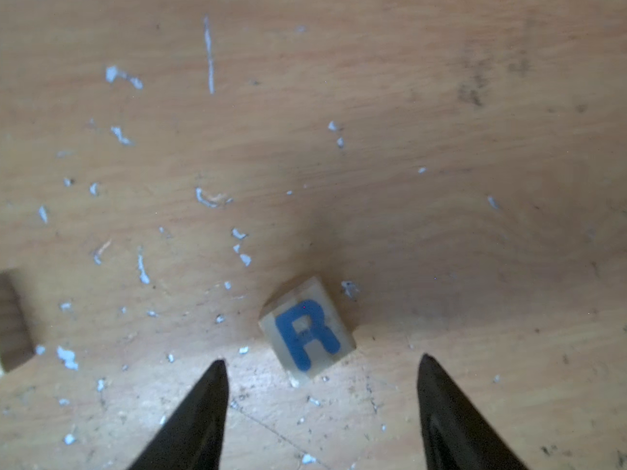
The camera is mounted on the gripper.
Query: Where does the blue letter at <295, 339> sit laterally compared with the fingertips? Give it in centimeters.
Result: Left: 0.6 cm
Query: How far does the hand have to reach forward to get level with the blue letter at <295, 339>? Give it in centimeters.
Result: About 2.7 cm
